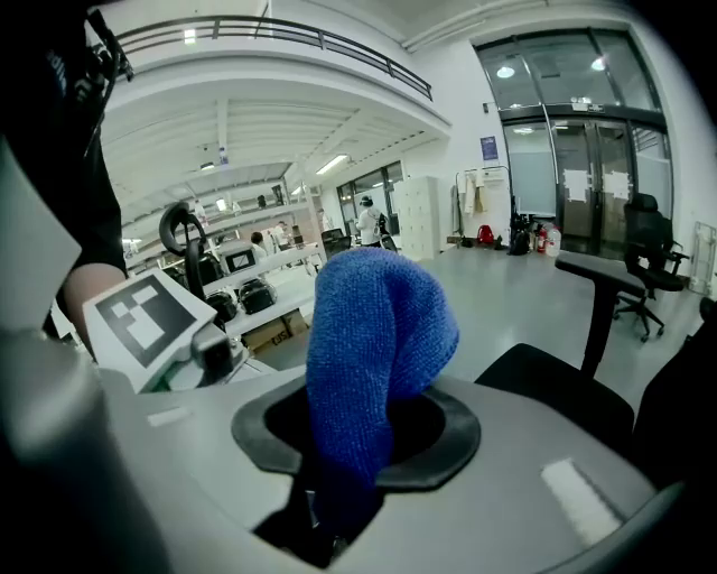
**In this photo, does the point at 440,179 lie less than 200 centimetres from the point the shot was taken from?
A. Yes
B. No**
B.

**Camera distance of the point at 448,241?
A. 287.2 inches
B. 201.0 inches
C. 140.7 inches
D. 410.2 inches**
C.

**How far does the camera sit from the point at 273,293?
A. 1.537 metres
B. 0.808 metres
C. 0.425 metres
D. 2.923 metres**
A.

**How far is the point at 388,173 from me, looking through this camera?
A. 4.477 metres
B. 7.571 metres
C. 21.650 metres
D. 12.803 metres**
A.

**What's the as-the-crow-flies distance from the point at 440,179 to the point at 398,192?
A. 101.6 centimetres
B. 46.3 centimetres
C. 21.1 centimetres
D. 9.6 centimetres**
A.

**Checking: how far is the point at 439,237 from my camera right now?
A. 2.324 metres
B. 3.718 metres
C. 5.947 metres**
B.

